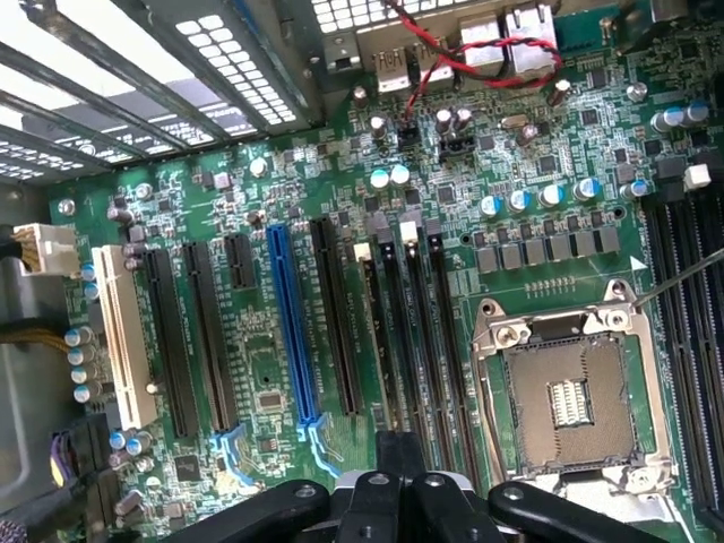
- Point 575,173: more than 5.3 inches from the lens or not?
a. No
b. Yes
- b. Yes
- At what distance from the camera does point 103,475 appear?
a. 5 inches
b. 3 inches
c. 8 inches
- c. 8 inches
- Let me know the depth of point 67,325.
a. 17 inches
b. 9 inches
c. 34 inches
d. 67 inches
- b. 9 inches
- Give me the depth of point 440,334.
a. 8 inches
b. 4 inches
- a. 8 inches
